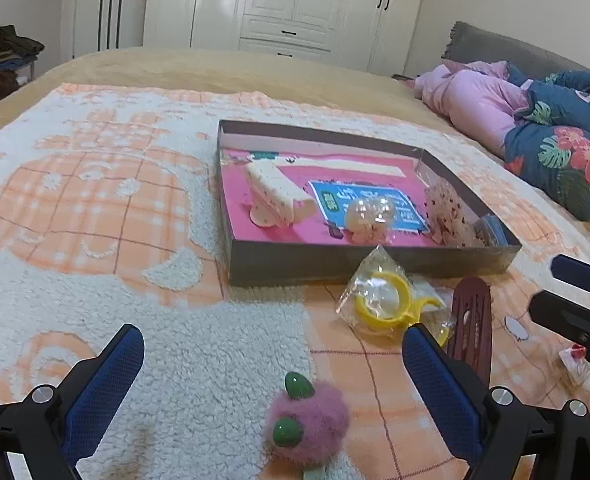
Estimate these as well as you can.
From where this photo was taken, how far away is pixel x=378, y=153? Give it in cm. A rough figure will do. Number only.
42

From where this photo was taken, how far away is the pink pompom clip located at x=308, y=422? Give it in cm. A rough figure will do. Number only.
11

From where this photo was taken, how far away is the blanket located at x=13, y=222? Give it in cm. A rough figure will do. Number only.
19

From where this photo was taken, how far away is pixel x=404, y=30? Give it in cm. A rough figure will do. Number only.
238

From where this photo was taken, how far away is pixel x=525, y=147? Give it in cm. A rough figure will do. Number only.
65

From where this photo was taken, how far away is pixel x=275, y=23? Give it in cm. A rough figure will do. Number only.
217

